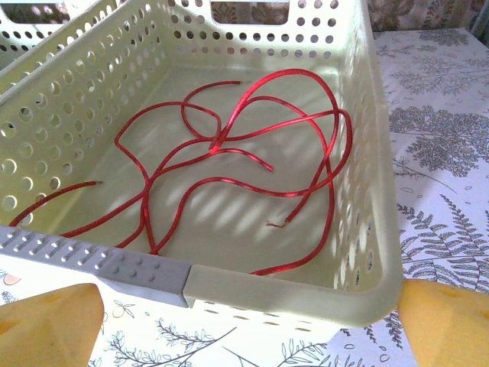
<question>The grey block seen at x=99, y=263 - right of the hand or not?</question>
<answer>No.</answer>
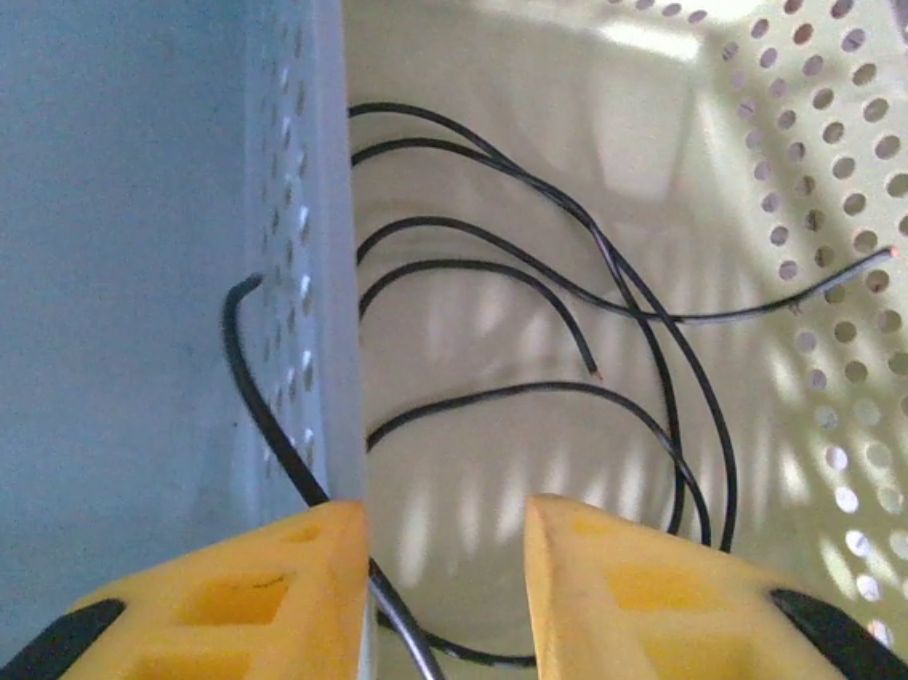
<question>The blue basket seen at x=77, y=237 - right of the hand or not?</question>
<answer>No.</answer>
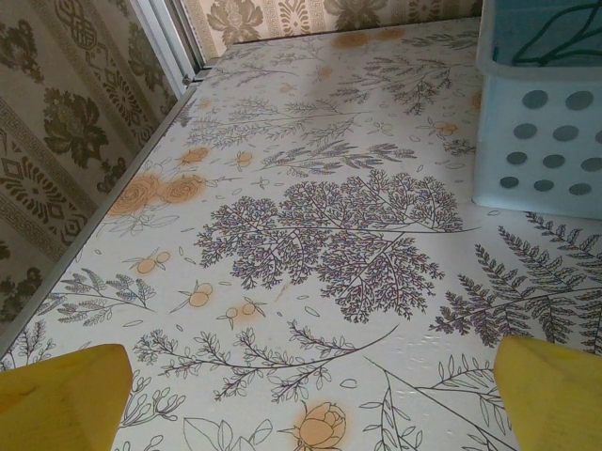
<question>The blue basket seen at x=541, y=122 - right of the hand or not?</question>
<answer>Yes.</answer>
